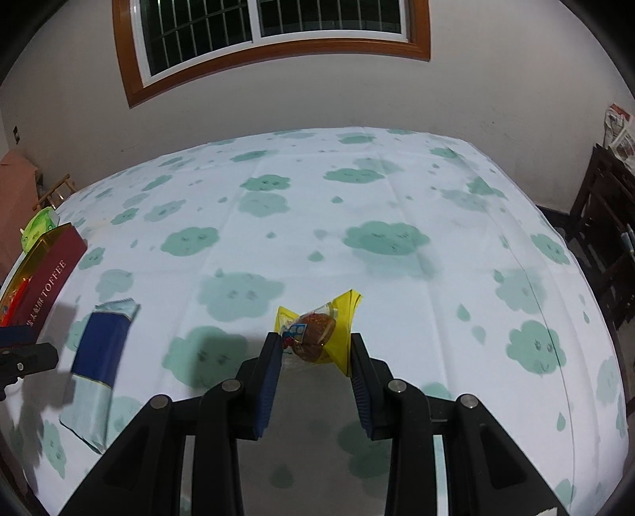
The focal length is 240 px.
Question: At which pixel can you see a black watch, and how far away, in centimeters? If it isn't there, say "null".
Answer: null

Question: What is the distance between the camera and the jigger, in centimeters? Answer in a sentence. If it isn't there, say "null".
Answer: null

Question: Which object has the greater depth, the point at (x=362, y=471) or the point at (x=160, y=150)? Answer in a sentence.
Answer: That would be the point at (x=160, y=150).

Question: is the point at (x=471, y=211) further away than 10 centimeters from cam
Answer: Yes.

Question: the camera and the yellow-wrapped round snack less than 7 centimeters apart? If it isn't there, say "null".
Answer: No.

